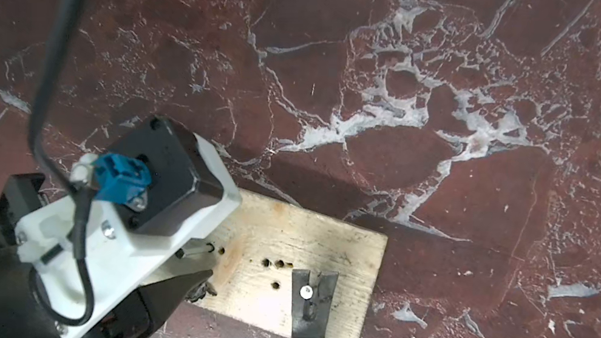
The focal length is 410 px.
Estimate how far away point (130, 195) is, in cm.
13.7
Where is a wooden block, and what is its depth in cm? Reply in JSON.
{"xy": [271, 230], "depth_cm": 27.1}
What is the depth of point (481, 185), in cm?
29.3
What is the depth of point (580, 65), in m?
0.285
